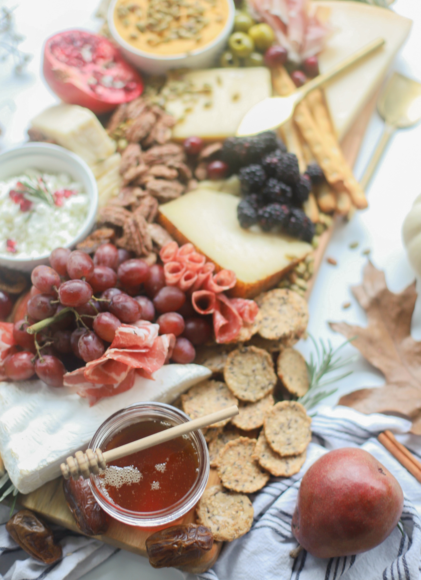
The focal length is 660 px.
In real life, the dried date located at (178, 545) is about 44 millimetres long.
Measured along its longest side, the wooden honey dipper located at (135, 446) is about 114 millimetres.
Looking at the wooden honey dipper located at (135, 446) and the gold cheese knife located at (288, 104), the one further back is the gold cheese knife.
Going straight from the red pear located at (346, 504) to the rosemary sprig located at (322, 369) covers 125 millimetres.
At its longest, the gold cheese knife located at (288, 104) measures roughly 150 millimetres.
